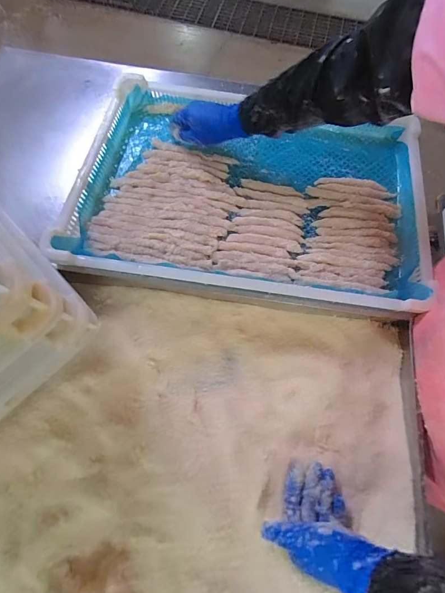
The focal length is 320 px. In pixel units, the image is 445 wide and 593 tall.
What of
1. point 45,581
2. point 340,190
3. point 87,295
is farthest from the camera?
point 87,295

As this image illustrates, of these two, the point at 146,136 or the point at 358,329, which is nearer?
the point at 358,329

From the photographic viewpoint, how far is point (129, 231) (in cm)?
53.7

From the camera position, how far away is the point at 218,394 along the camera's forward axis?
53.4cm

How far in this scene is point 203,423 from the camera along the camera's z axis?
517mm

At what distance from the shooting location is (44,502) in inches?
19.19

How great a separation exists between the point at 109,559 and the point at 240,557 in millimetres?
159

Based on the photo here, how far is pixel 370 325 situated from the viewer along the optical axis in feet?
1.608

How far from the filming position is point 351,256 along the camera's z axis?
0.497 meters

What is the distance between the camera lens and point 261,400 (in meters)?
0.518

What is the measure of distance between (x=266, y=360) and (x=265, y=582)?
0.258 m

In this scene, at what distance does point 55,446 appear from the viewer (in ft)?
1.646

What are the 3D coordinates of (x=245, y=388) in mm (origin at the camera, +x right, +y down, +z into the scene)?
(44, 136, 530)

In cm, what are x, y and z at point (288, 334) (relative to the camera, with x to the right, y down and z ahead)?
(11.6, 5.6, 53.6)

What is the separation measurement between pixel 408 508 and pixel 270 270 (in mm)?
354

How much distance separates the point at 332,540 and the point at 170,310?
356mm

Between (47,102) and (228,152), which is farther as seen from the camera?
(47,102)

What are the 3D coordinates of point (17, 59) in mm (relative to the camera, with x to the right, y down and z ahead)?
(-489, -581, 746)

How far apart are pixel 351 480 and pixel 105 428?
348mm

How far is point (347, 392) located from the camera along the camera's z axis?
49.6 centimetres

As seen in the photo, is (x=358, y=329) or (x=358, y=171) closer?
(x=358, y=329)

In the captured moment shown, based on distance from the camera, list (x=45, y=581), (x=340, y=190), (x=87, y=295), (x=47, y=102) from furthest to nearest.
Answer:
(x=47, y=102) → (x=87, y=295) → (x=340, y=190) → (x=45, y=581)

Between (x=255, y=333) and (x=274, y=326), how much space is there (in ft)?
0.112
